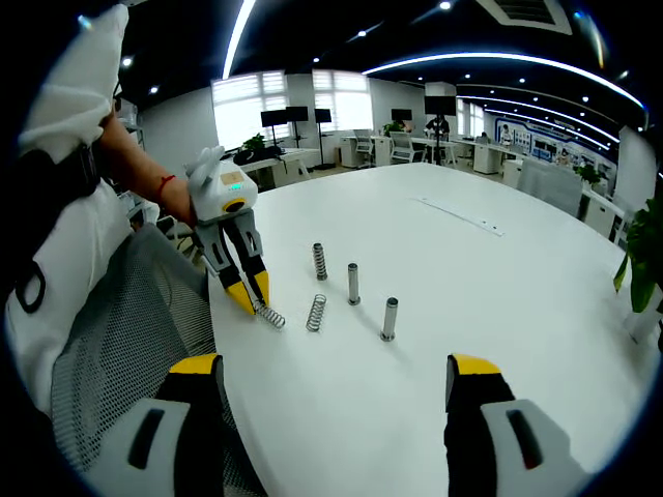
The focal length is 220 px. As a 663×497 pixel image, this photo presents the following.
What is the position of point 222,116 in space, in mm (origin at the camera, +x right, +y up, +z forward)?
(-2276, 2815, 3287)

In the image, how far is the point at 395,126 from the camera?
3639 mm

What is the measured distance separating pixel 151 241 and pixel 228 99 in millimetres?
4661

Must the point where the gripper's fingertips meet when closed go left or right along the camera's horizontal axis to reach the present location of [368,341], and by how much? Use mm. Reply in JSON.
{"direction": "right", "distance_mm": 34}

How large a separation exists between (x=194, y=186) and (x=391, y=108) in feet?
20.953

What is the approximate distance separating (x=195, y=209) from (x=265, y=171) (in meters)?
3.253

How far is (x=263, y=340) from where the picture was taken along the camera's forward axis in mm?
247

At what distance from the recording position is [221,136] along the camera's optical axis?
11.390 ft

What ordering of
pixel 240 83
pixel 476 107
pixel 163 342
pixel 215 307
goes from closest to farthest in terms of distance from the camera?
pixel 163 342 < pixel 215 307 < pixel 240 83 < pixel 476 107

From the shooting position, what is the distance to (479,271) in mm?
314

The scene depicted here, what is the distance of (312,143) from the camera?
4.505m

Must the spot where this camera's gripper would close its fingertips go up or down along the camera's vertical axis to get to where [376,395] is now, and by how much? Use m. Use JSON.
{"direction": "down", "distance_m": 0.073}

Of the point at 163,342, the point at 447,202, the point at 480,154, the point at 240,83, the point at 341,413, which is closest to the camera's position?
the point at 341,413

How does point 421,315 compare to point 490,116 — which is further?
point 490,116

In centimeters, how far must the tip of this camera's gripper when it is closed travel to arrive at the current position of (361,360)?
10.6

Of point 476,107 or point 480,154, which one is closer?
point 480,154

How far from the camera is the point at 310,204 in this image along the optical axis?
64.5 centimetres

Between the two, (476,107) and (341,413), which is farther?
(476,107)

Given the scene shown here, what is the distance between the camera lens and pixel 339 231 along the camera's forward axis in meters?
0.476

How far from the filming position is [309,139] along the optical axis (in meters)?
4.423

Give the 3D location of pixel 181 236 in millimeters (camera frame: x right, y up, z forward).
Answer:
(-1318, 170, 1534)

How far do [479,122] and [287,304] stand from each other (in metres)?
8.674

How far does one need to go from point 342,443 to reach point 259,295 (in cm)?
20.9

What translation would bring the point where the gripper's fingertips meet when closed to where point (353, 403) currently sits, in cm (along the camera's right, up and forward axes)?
(1.3, -7.9, 4.9)

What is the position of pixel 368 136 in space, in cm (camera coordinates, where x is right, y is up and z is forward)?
(68.2, 250.4, 402.1)

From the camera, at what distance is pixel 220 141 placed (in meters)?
3.512

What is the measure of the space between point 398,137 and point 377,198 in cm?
343.2
